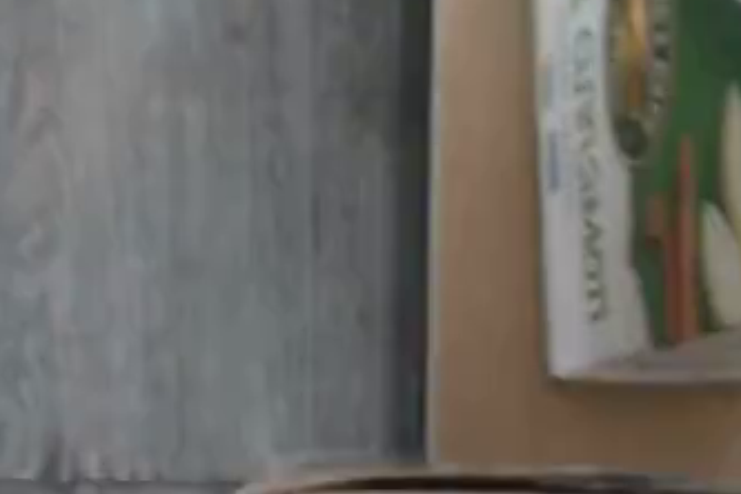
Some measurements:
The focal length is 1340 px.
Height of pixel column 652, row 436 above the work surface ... 0cm
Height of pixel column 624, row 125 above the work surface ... 7cm
